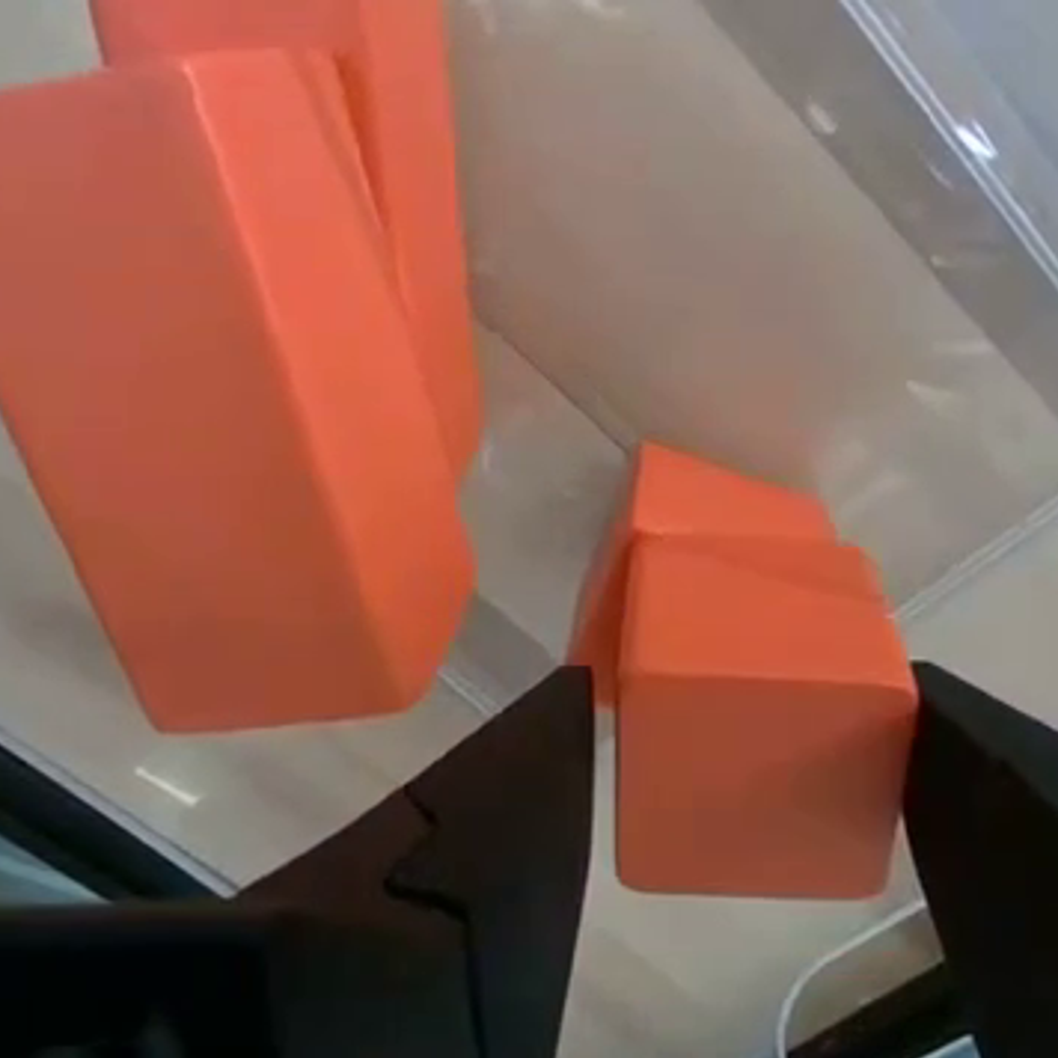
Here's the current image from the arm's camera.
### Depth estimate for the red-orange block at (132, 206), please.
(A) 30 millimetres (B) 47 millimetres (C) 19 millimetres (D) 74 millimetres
(D)

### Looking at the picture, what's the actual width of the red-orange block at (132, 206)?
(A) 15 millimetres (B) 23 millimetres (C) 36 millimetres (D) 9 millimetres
(C)

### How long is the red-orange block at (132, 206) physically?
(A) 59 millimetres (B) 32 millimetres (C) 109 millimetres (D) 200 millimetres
(A)

